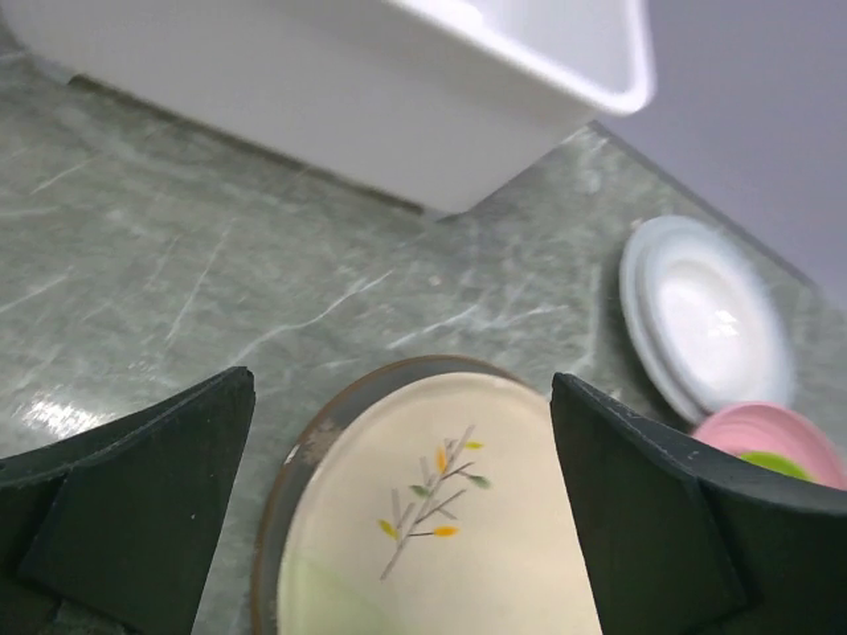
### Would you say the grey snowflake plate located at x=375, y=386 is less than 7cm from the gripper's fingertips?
Nope.

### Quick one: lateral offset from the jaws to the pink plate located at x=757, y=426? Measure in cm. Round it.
26cm right.

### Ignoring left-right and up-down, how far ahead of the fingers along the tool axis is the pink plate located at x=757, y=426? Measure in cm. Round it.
~11cm.

